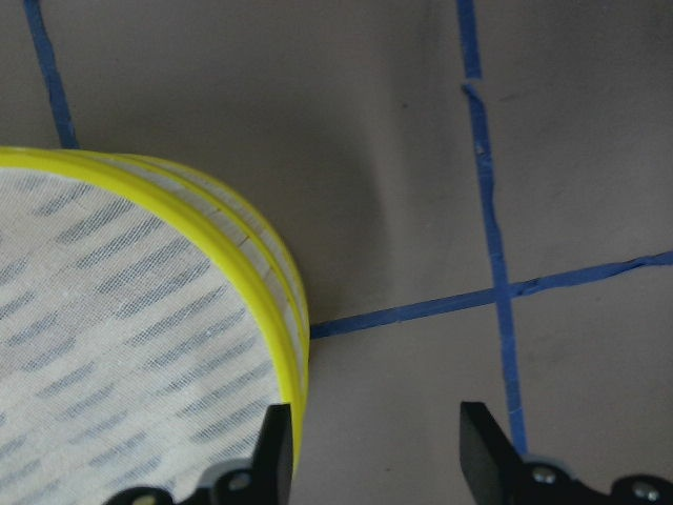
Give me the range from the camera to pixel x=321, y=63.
About 28.7 centimeters from the camera.

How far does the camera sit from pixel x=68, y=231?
Roughly 21.2 centimeters.

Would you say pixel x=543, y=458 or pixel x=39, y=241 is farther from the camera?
Pixel x=543, y=458 lies farther out.

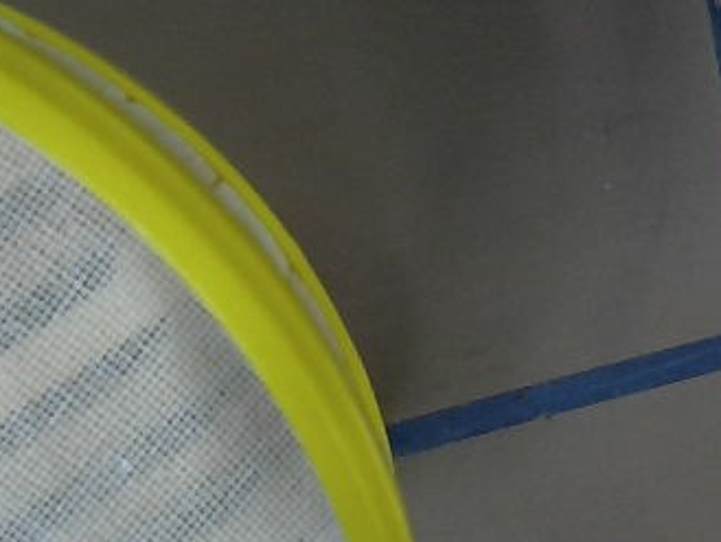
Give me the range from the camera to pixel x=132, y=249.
About 14.6 centimeters from the camera.

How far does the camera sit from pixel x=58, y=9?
Roughly 24.7 centimeters.

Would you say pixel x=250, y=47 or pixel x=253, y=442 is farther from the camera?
Pixel x=250, y=47 lies farther out.

